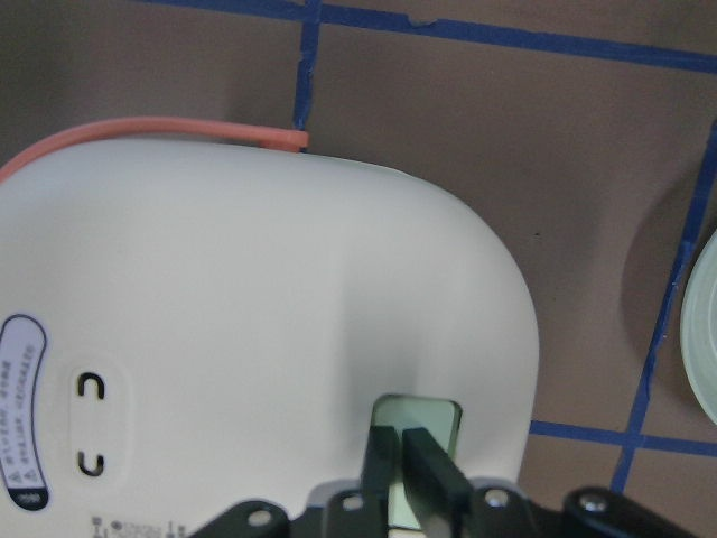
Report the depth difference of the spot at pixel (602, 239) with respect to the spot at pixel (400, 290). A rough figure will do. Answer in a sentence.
Measured from the camera, the spot at pixel (602, 239) sits behind the spot at pixel (400, 290) by 176 millimetres.
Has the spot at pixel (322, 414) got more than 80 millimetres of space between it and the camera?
Yep
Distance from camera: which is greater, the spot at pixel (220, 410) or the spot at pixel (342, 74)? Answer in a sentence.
In terms of distance to the camera, between the spot at pixel (220, 410) and the spot at pixel (342, 74) the larger belongs to the spot at pixel (342, 74).
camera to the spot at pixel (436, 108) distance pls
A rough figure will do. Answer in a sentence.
From the look of it, the spot at pixel (436, 108) is 303 millimetres from the camera.
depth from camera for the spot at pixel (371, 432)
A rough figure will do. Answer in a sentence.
The spot at pixel (371, 432) is at a depth of 153 millimetres.
